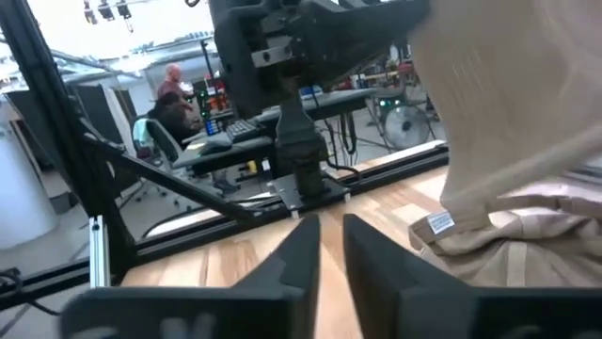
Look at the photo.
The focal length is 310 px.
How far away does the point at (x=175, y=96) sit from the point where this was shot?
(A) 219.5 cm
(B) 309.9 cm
B
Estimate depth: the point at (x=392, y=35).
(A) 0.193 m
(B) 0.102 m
A
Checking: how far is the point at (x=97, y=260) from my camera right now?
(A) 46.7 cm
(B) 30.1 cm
A
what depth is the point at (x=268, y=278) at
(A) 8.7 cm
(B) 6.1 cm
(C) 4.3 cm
B
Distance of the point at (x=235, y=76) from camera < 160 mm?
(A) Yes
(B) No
B
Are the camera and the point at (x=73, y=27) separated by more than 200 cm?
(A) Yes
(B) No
A
